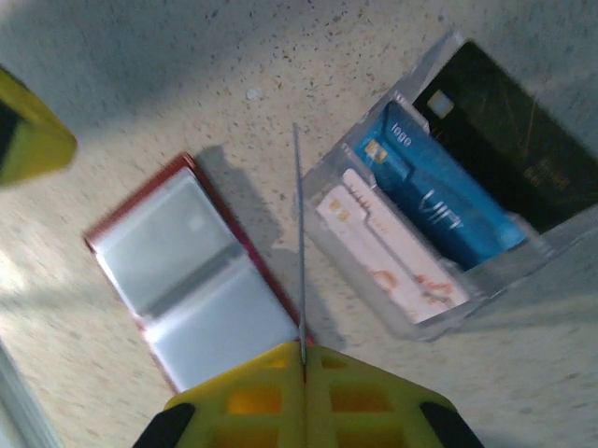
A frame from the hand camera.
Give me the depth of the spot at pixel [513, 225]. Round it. roughly 16 cm
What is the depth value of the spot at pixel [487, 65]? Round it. roughly 15 cm
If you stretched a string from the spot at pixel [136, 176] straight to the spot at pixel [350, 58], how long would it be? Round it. roughly 17 cm
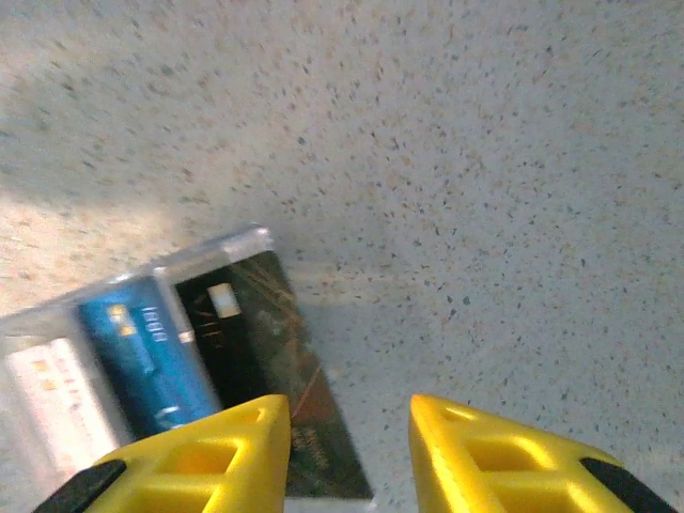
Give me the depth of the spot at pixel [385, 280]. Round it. roughly 20 cm
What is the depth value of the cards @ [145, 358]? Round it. roughly 13 cm
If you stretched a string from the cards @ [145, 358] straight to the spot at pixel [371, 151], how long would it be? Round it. roughly 13 cm
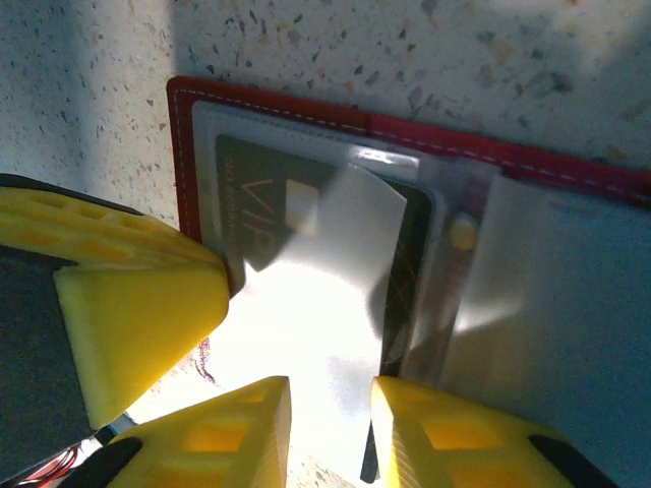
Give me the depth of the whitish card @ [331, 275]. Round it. roughly 9 cm
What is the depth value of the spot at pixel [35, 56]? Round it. roughly 15 cm
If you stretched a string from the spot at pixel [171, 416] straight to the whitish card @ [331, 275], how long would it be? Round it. roughly 4 cm
